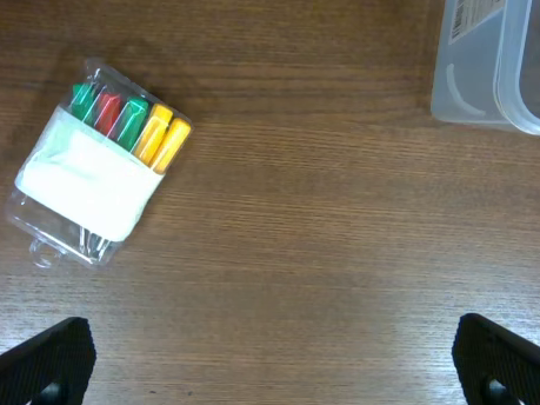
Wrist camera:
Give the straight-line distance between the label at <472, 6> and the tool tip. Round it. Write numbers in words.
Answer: Eight inches
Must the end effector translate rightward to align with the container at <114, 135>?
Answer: No
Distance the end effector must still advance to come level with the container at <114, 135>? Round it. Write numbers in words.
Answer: Six inches
